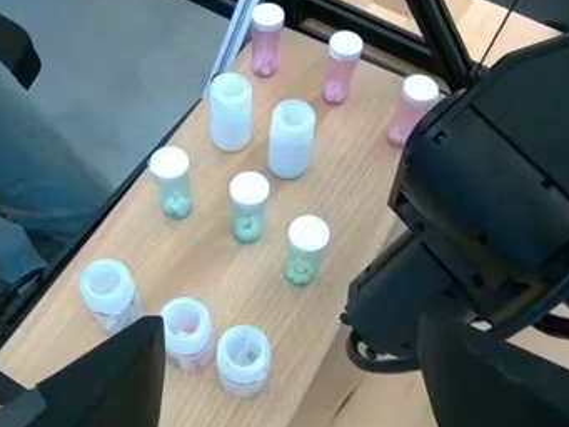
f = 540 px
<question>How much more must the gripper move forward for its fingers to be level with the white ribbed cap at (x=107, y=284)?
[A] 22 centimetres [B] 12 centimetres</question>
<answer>A</answer>
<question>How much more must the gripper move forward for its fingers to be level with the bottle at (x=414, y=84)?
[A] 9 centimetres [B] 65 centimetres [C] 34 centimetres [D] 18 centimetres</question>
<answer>C</answer>
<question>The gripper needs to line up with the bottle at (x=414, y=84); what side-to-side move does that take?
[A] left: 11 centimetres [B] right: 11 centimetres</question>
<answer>B</answer>
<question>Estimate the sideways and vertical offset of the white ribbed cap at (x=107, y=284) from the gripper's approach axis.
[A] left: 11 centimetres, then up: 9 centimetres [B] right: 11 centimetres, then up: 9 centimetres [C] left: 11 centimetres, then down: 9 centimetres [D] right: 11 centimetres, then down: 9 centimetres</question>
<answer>C</answer>
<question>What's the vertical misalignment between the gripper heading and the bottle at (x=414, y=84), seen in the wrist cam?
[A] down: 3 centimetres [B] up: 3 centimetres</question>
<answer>B</answer>
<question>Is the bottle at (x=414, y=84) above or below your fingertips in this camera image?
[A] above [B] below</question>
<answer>A</answer>
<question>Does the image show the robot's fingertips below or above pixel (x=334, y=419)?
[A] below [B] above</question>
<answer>B</answer>
